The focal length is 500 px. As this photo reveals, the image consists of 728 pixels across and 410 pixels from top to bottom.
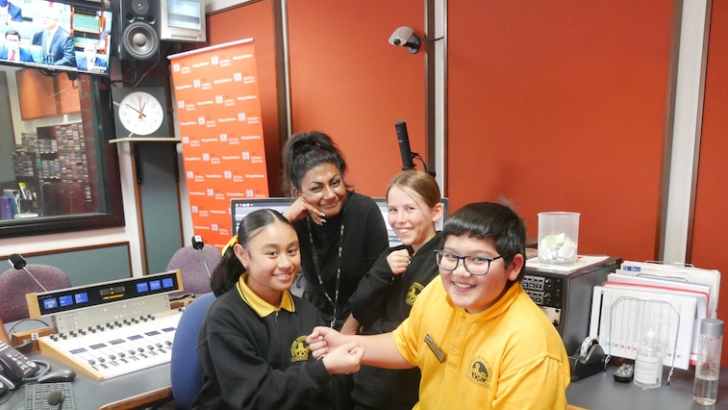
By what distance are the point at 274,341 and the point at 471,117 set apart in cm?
199

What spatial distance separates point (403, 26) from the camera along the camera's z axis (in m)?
3.33

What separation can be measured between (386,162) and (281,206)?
35.0 inches

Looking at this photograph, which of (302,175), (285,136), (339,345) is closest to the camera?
(339,345)

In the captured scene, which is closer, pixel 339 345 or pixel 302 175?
pixel 339 345

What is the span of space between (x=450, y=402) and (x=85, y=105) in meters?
4.65

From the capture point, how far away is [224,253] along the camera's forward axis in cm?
180

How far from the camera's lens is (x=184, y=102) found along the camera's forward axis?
4.57 metres

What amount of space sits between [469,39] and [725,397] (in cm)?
224

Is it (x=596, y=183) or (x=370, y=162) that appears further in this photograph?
(x=370, y=162)

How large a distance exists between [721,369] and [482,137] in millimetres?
1707

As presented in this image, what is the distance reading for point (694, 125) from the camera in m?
2.34

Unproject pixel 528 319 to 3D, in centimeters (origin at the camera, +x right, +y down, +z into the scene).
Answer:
(42, 29, 124)

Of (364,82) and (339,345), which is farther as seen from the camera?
(364,82)

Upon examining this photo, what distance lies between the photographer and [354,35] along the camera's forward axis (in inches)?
144

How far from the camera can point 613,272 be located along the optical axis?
2.03m

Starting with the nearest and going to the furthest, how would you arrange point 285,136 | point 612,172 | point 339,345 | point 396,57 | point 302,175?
point 339,345 < point 302,175 < point 612,172 < point 396,57 < point 285,136

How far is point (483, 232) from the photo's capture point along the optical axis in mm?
1263

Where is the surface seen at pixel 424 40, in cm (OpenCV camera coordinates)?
(39, -106, 321)

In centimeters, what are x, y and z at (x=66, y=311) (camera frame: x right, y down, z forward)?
(-123, 44, 208)

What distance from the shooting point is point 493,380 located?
4.11 feet

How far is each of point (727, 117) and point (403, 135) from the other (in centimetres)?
159

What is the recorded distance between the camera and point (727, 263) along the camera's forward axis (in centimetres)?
224
